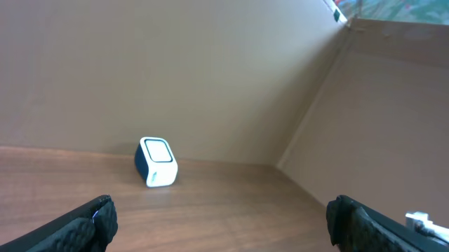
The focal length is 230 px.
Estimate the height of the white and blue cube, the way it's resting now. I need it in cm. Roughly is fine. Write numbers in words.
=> nine centimetres
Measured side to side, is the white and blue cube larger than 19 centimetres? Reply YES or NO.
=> NO
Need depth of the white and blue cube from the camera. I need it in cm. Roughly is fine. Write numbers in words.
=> fifty-nine centimetres
